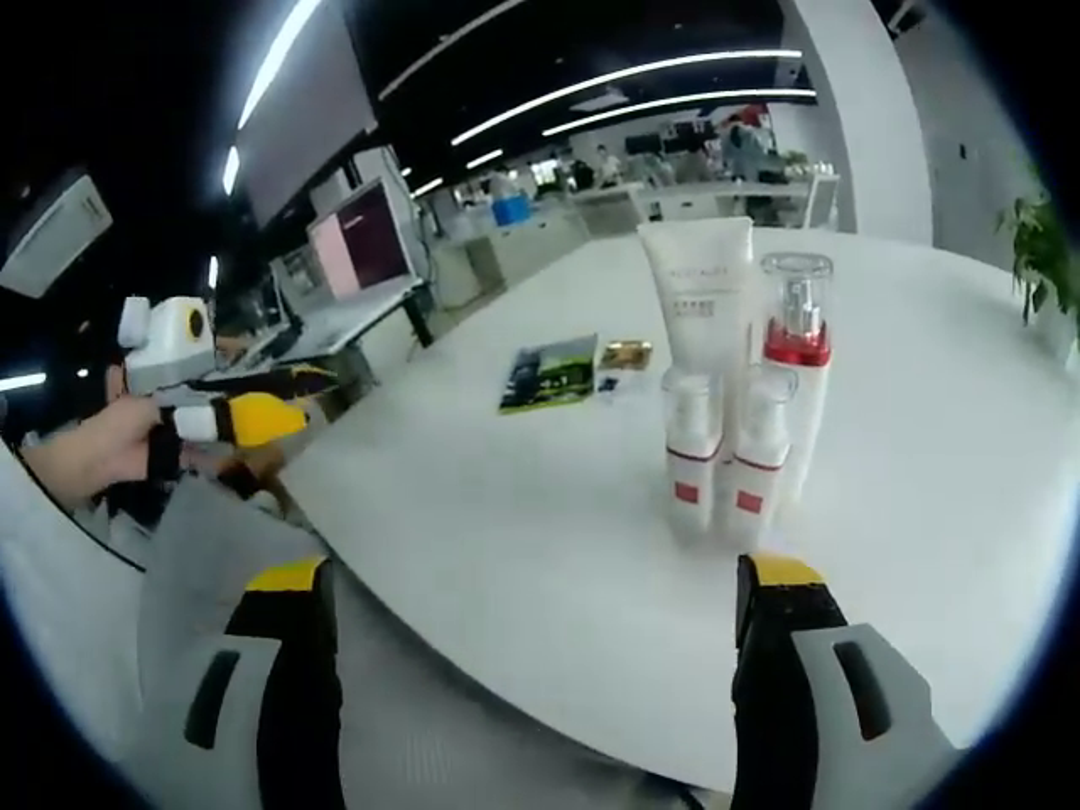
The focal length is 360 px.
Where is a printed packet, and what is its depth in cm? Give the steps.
Pixel: (549, 373)
Edges: (505, 384), (595, 366)
Apparent size = sqrt((595 - 505)^2 + (384 - 366)^2) = 92 px
Physical size: about 11.8 cm
Distance from the camera = focal length * physical size / apparent size = 360 * 11.8 / 92 = 46.2 cm
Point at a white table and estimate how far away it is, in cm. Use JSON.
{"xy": [508, 557], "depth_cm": 25.1}
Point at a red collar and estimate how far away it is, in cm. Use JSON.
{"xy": [799, 350], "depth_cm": 13.6}
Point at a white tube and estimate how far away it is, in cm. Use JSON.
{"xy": [701, 304], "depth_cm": 16.8}
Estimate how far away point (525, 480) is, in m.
0.315
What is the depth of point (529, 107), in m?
3.683
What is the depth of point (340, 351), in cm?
52.5
